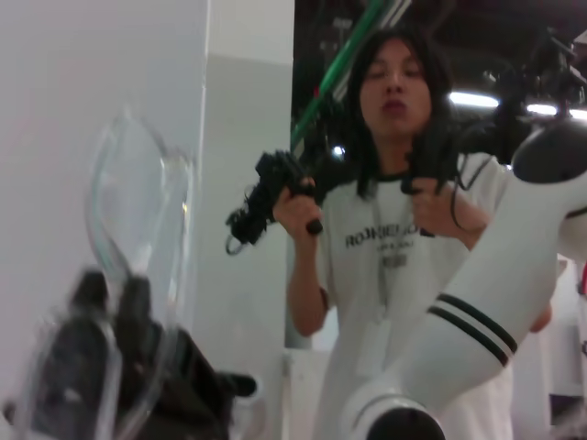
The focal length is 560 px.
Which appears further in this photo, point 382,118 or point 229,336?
point 229,336

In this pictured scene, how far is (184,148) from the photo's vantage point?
77.1cm

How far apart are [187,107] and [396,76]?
16.44 inches

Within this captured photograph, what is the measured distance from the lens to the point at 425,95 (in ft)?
3.35

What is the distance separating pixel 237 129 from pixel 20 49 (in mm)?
1124

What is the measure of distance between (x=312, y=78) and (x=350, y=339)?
4144mm

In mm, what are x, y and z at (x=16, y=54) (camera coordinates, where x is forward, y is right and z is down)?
(750, -359, -223)

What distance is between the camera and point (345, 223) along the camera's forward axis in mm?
1061

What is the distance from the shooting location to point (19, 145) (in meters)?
0.73

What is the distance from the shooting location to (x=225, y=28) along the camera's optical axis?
75.49 inches

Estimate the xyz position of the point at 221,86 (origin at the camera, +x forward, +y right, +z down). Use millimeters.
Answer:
(1875, -221, -454)

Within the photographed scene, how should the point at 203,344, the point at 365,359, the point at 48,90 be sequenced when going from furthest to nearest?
1. the point at 203,344
2. the point at 365,359
3. the point at 48,90

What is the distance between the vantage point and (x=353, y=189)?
107.1 centimetres

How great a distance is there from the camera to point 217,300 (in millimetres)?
1755

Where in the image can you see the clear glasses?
(137, 215)

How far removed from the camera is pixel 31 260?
70.6 cm

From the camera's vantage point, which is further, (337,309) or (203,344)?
(203,344)

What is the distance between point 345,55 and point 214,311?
2694mm
